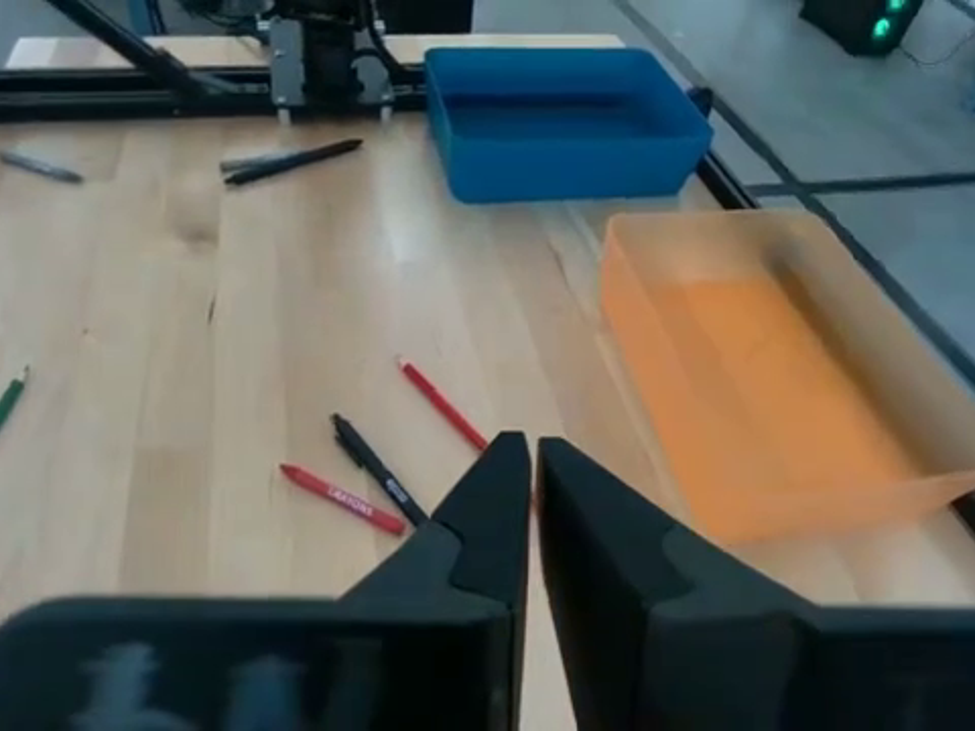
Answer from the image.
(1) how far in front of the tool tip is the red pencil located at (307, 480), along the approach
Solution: The red pencil located at (307, 480): 10.2 in.
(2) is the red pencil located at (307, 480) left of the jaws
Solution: yes
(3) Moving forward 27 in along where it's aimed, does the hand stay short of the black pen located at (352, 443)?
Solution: no
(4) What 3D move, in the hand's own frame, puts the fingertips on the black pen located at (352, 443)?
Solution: The gripper should go 3.3 in left, 5.7 in down and 11.2 in forward.
